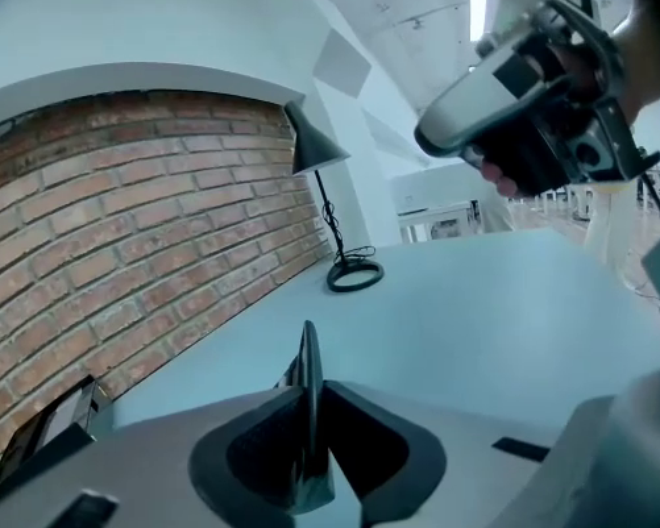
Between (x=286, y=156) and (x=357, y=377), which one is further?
(x=286, y=156)

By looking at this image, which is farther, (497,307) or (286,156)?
(286,156)

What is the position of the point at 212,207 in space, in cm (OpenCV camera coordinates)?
(-30.7, -15.7, 46.9)

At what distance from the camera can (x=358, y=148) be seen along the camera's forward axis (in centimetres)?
79.5

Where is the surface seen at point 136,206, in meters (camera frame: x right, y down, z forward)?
(-0.415, -0.139, 0.315)

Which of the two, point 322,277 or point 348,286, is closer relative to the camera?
point 348,286

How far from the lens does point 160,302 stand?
0.34 metres

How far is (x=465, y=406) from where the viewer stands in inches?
5.15

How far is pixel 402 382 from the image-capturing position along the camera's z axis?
0.589ft

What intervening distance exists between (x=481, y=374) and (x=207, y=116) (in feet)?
2.67

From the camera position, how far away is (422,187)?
117.0 centimetres

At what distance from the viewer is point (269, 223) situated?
0.62 meters

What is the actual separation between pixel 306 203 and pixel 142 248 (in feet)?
1.92

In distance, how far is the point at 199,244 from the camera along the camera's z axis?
43.1 cm

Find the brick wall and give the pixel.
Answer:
[91, 242]

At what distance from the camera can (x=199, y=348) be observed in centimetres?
36.3

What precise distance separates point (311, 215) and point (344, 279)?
0.40 metres

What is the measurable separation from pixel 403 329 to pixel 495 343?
118 mm
